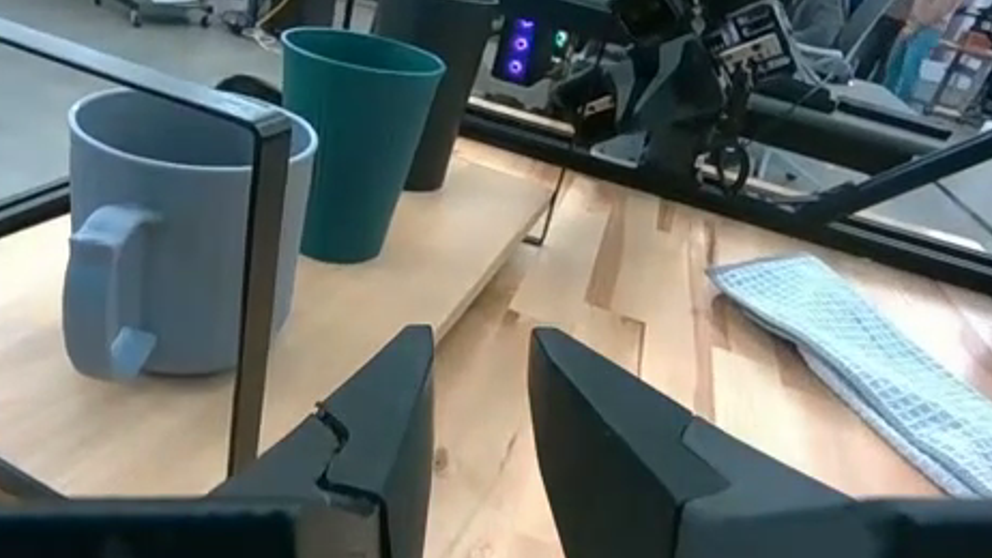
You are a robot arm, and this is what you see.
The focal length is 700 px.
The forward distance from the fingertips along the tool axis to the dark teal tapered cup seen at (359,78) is 9.1 inches.
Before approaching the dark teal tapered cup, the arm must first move 1.5 inches to the left and 0.5 inches up.
